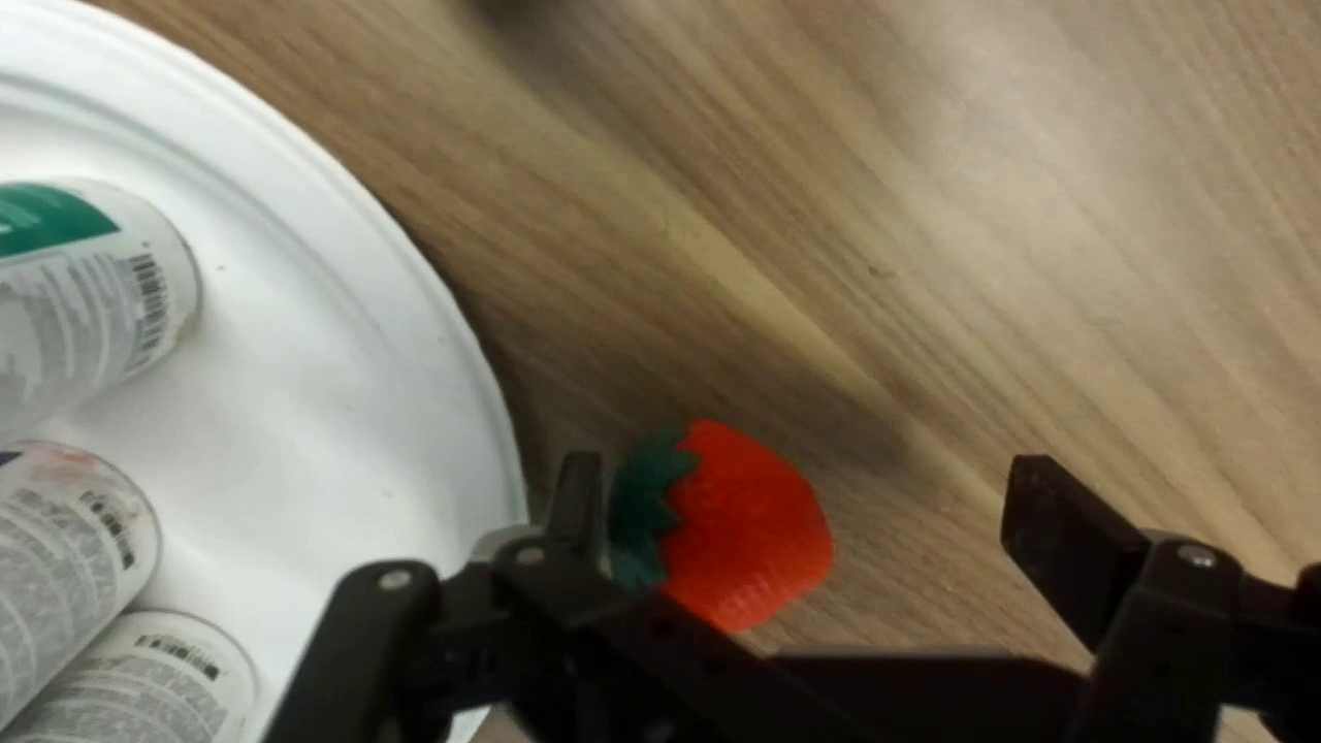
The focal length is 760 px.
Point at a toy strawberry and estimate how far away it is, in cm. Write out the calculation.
Pixel: (717, 522)
Edges: (615, 479), (826, 573)
Span in the image = sqrt((826 - 615)**2 + (573 - 479)**2) = 231 px
Physical span ~ 4.9 cm
Distance = focal length * physical span / span in the image = 760 * 4.9 / 231 = 16.1 cm
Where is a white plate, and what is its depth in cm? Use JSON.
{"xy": [310, 440], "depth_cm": 17.7}
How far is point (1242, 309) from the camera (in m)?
0.180
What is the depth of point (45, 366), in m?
0.123
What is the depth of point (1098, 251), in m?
0.174
